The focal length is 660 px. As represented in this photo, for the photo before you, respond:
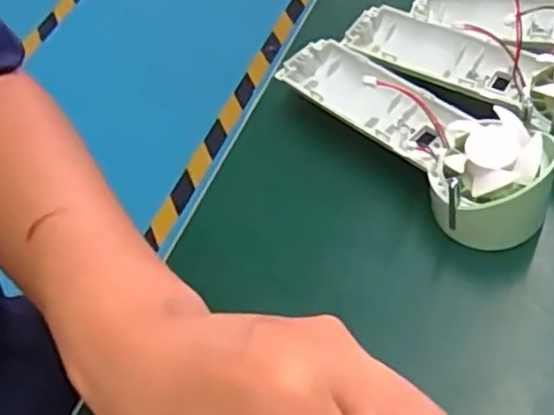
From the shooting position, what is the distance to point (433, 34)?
1.306 feet

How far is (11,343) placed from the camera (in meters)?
0.440

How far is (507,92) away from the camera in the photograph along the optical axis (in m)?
0.364

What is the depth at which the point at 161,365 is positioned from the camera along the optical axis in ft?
0.808

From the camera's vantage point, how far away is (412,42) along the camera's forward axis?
1.320ft

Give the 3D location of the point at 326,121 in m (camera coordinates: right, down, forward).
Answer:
(0.030, -0.050, 0.384)

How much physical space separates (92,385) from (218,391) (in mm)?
65

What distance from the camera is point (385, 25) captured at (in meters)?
0.410

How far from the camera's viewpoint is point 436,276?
0.340m

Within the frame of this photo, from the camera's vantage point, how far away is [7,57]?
0.394 metres

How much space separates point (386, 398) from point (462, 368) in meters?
0.093

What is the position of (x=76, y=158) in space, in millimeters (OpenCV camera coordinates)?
(-101, -26, 377)

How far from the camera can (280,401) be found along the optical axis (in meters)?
0.212

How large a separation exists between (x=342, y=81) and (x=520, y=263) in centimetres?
15.6

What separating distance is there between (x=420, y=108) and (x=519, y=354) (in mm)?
142

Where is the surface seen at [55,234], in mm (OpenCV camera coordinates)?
(-92, 12, 312)

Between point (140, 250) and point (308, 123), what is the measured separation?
127 millimetres
